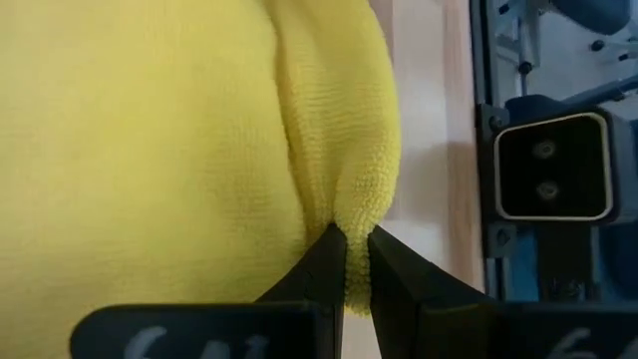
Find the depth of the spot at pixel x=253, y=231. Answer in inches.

About 4.2 in.

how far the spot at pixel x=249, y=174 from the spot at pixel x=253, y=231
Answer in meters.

About 0.019 m.

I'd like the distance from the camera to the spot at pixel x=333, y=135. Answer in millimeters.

About 117 mm.

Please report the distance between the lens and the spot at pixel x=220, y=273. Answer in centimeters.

About 10.2 cm.

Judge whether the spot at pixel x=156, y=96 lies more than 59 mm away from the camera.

Yes.

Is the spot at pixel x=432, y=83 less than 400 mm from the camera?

Yes.

